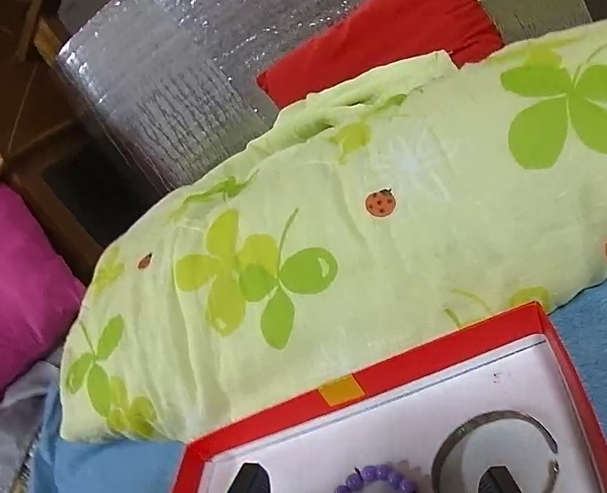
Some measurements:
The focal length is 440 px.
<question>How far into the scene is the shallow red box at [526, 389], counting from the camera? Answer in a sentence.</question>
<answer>In camera coordinates, the shallow red box at [526, 389] has a depth of 19.0 cm.</answer>
